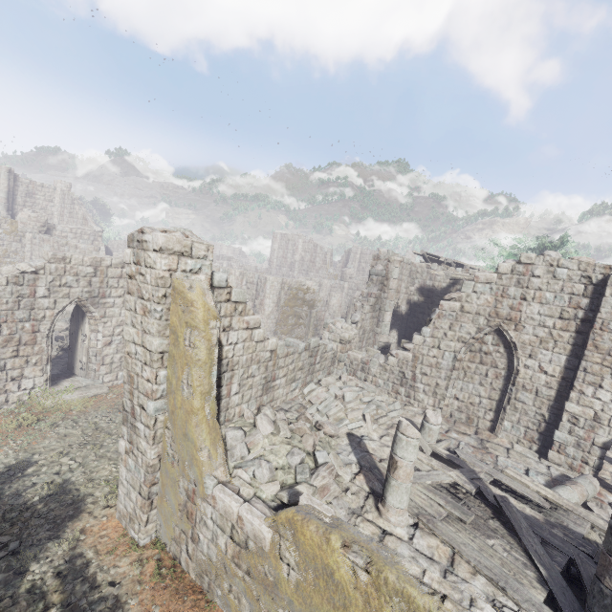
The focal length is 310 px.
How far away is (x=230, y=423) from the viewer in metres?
9.47

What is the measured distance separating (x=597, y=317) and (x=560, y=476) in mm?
5220

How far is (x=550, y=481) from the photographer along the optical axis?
30.7 feet

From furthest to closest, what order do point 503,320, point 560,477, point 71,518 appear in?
point 503,320, point 560,477, point 71,518

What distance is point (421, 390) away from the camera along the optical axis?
43.3 feet

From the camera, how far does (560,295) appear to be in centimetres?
1067

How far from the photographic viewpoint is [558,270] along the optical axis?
420 inches

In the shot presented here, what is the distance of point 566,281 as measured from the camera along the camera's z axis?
10586mm

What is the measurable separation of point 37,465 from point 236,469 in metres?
7.03

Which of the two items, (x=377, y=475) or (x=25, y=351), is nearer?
(x=377, y=475)

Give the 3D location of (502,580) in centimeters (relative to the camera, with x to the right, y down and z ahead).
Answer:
(370, 518, 576)

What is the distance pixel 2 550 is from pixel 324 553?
748cm

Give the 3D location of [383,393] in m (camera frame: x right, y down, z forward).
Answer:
(3.61, 4.05, 14.16)

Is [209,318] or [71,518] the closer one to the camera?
[209,318]

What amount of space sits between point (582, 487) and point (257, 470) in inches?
360

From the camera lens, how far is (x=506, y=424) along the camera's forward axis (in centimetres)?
1148

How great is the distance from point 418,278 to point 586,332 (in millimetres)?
12898

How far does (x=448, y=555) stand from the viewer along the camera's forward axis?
20.5 ft

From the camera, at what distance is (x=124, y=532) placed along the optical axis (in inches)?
297

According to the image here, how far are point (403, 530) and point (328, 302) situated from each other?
25986 mm

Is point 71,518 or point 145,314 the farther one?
point 71,518

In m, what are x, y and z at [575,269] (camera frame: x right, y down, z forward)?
(9.20, -1.26, 10.46)

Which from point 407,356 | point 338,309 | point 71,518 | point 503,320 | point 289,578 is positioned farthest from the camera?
point 338,309
